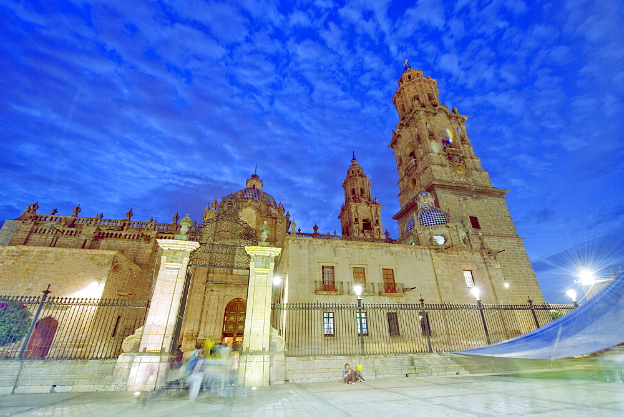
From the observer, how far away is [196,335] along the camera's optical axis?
20.4m

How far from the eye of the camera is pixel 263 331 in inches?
370

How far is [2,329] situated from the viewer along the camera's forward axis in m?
9.11

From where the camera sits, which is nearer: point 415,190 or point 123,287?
point 123,287

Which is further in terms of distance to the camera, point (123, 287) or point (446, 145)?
point (446, 145)

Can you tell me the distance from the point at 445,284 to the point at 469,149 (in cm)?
2060

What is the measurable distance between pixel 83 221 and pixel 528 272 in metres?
43.6

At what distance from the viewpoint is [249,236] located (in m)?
12.1

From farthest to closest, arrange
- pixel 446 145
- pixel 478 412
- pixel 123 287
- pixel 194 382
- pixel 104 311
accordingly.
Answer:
pixel 446 145 → pixel 123 287 → pixel 104 311 → pixel 194 382 → pixel 478 412

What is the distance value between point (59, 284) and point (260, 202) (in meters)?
18.9

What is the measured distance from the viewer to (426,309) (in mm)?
11602

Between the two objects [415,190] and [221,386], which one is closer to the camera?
[221,386]

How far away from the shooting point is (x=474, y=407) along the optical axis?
5.44m

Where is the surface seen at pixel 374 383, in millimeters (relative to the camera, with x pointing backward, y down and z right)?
(-9117, 6380, 2290)

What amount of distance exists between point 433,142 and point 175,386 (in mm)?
32848

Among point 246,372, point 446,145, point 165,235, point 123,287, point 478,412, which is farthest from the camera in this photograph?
point 446,145

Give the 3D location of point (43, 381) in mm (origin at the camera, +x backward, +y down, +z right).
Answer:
(-7992, 5533, -8579)

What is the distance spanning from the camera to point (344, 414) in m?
5.30

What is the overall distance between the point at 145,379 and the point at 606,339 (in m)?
12.4

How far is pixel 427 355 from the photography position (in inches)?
428

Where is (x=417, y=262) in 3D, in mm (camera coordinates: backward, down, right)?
(-19000, 4084, 8048)

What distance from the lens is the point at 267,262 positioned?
1045 centimetres

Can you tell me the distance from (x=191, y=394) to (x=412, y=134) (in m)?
34.6
